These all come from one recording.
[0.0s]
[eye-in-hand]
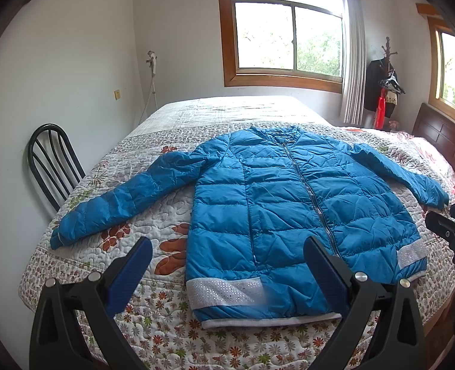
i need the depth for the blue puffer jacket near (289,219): roughly 11.0 inches
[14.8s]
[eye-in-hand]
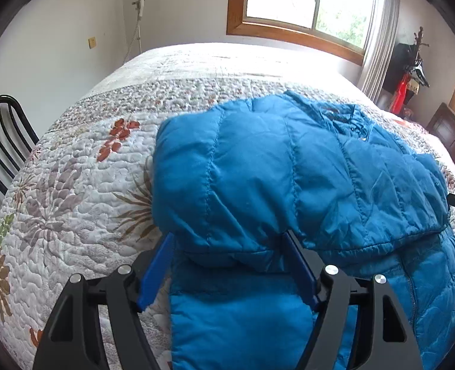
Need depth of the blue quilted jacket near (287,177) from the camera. roughly 5.1 inches
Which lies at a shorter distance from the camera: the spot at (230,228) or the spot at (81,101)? the spot at (230,228)
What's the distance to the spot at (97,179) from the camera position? roughly 7.5 inches
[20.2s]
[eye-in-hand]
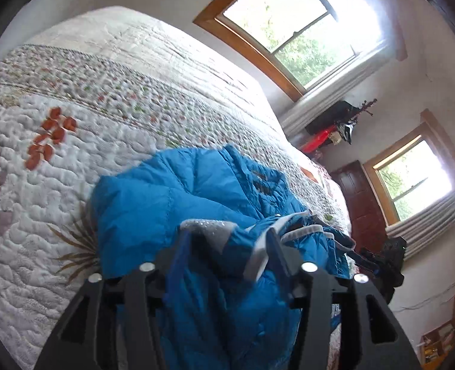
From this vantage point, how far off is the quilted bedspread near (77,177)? roughly 6.0 inches
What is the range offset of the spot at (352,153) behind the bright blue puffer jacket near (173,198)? roughly 82.9 inches
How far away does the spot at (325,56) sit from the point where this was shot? roughly 58.9 inches
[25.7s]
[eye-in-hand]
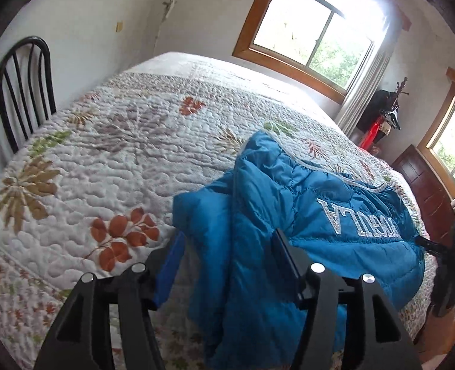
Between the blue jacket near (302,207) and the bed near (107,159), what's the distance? roughly 10.1 inches
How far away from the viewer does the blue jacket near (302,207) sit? roughly 6.9 inches
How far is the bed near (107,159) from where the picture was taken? roughly 8.6 inches
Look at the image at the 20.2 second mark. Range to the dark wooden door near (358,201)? roughly 79.9 inches
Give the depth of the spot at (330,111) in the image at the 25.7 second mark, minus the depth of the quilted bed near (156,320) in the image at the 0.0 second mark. 68.8 inches
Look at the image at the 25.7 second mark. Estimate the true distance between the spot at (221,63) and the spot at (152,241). roughly 43.0 inches
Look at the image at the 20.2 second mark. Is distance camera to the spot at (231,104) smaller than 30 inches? yes
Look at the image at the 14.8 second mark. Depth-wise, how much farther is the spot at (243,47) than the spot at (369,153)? roughly 20.8 inches
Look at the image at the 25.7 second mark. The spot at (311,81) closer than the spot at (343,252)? no
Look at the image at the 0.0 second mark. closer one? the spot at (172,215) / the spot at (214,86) the spot at (172,215)
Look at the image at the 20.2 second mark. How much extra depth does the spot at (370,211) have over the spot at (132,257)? roughly 68.5 inches
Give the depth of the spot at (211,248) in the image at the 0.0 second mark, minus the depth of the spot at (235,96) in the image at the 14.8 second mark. -2.8 inches
